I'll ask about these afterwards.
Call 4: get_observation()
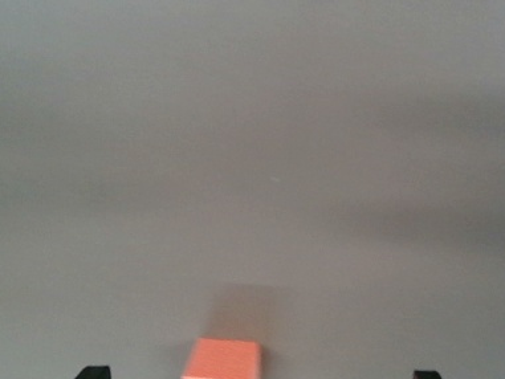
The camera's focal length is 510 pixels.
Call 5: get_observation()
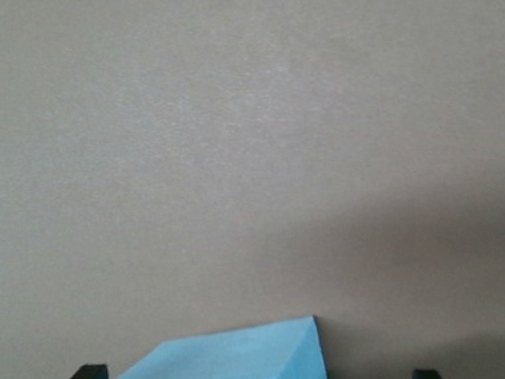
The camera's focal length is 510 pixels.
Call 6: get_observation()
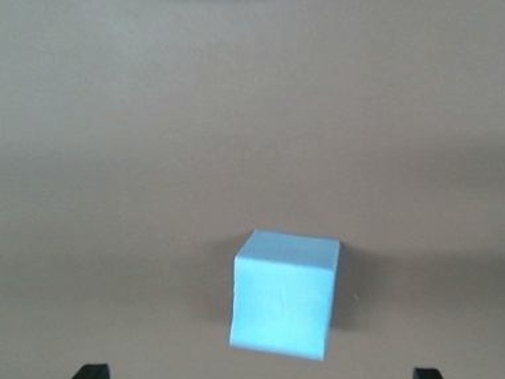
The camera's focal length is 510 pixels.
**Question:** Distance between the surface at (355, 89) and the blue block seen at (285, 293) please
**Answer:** Around 0.141m.

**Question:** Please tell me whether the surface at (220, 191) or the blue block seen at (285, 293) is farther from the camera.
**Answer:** The surface at (220, 191) is further.

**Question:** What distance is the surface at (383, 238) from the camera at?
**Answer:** The surface at (383, 238) sits about 0.356m away.

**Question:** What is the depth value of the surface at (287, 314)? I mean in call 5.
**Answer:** It's 0.194m away.

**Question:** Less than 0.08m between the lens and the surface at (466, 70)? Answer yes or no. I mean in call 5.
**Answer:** no

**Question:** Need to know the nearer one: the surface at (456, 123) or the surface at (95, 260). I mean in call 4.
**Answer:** The surface at (456, 123) is closer.

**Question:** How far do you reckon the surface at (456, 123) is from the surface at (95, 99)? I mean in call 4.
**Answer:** ~0.305m

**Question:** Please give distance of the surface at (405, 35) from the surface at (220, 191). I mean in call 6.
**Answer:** They're about 0.165m apart.

